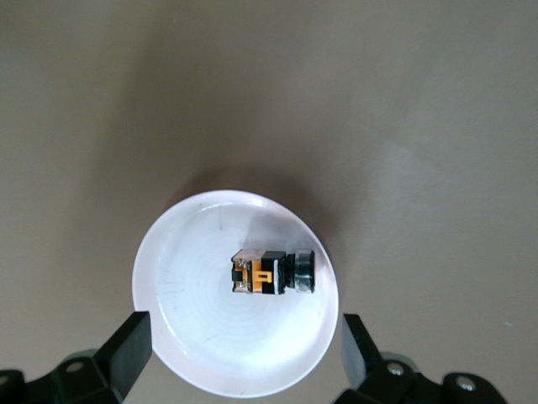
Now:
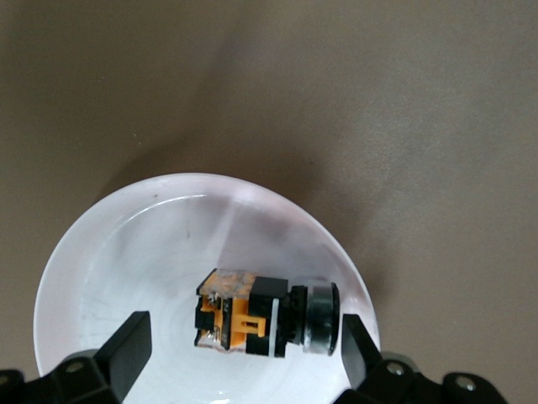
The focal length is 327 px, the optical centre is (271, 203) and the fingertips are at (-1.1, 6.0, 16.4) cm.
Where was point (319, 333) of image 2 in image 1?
[303, 280]
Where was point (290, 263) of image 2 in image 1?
[286, 241]
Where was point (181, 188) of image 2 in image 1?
[216, 199]
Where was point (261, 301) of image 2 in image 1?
[267, 261]
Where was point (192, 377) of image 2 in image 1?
[232, 312]
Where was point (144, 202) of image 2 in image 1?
[193, 209]
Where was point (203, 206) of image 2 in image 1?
[230, 210]
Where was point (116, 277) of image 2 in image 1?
[178, 256]
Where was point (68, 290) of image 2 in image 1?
[149, 266]
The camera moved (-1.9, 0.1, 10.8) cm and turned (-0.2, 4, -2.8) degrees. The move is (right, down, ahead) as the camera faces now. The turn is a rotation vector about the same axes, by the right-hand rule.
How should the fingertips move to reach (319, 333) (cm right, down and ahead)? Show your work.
Same point in image 1: (303, 280)
Lens distortion: small
With the camera's turn undone = (303, 280) rotated by (0.2, -4, 2.8) degrees = (276, 279)
Disparity in y = 279 - 333 = -54 px
Pixels from centre = 279 - 203 = 76 px
Depth = (focal length * move down - pixels from centre * move ahead) / disparity = (327 * 0.1 - 76 * 10.8) / (-54) = (32.7 - 820.8) / (-54) = -788.1 / (-54) = 14.6 cm
Right of the camera = (x - centre x) * depth / focal length = (319 - 271) * 14.6 / 327 = 2.1 cm
Down from the camera = (y - centre y) * depth / focal length = (333 - 203) * 14.6 / 327 = 5.8 cm
From the fingertips = (right, down, depth) - fingertips = (2.1, 5.8, 14.6) - (-1.1, 6.0, 16.4) = (3.2, -0.2, -1.8) cm
Is that point where the fingertips would close? maybe
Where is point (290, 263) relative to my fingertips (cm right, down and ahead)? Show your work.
Same point in image 1: (286, 241)
Lens distortion: small
With the camera's turn undone = (286, 241) rotated by (0.2, -4, 2.8) degrees = (261, 240)
Disparity in x = 261 - 290 = -29 px
Pixels from centre = 261 - 271 = -10 px
Depth = (focal length * move right - pixels from centre * move ahead) / disparity = (327 * (-1.9) - (-10) * 10.8) / (-29) = (-621.3 - (-108)) / (-29) = -513.3 / (-29) = 17.7 cm
Right of the camera = (x - centre x) * depth / focal length = (290 - 271) * 17.7 / 327 = 1.0 cm
Down from the camera = (y - centre y) * depth / focal length = (263 - 203) * 17.7 / 327 = 3.2 cm
From the fingertips = (right, down, depth) - fingertips = (1.0, 3.2, 17.7) - (-1.1, 6.0, 16.4) = (2.1, -2.8, 1.3) cm
Is that point where the fingertips would close? no
